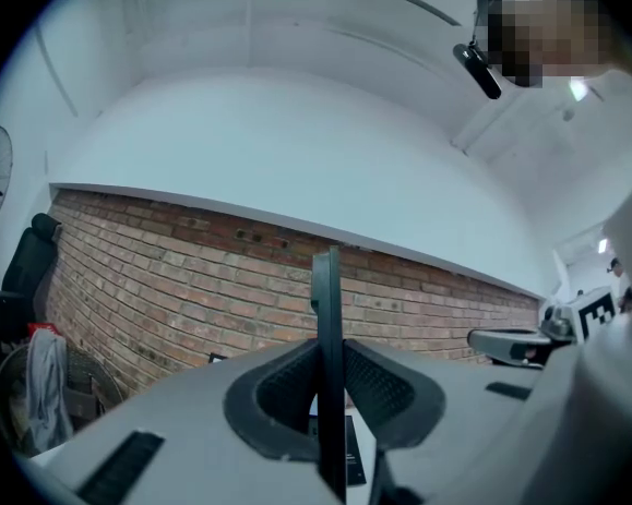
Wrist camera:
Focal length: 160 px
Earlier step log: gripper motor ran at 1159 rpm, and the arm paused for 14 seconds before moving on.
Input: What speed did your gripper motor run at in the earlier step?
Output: 1159 rpm
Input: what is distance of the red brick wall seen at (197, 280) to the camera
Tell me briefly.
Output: About 57.5 cm from the camera.
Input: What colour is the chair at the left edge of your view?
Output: Black
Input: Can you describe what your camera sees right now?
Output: My dark gripper is in the middle of the view, over a pale surface with a few dark items on it. Behind it is a wall with exposed brick along the bottom and a plain painted part above. There is a chair on the left, a robotic-looking device with a patterned marker on the right, and part of a person with a blurred face at the top right.
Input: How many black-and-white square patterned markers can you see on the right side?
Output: There is one.
